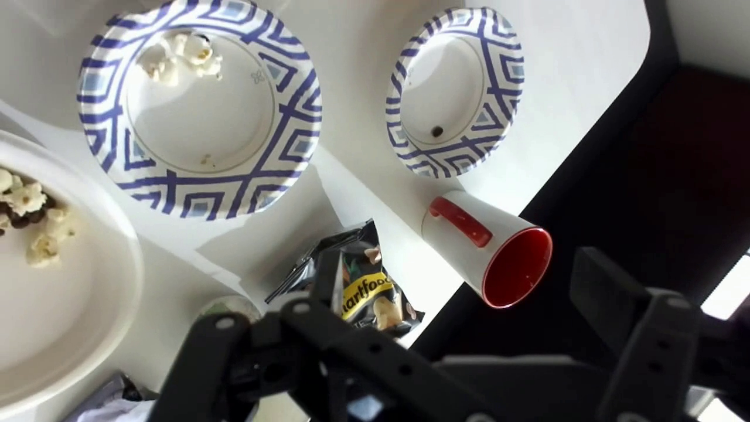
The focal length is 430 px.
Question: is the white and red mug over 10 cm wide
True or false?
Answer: False

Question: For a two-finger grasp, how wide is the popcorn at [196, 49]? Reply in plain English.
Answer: The popcorn at [196, 49]: about 2.4 cm.

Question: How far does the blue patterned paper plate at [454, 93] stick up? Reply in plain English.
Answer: Its top is 3.9 cm up.

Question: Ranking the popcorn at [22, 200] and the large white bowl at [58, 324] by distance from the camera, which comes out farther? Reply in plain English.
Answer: The large white bowl is more distant.

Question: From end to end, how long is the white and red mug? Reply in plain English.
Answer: I'd put the white and red mug at 13.3 cm.

